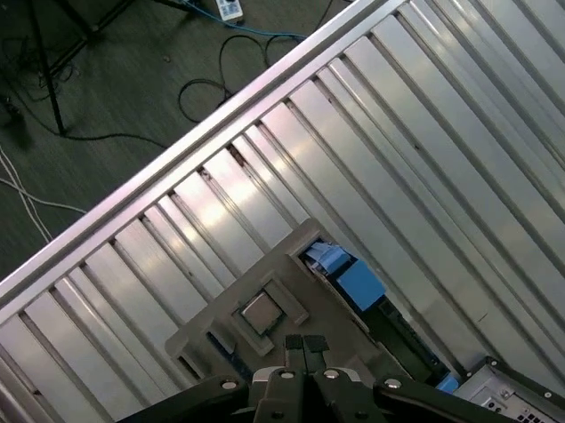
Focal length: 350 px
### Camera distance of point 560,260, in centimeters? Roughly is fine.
39 cm

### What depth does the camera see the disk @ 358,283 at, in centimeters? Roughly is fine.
22 cm

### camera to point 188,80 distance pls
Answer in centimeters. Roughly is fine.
123 cm

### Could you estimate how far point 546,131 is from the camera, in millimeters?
398 mm

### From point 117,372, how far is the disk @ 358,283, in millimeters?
293 mm

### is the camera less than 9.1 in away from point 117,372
nope

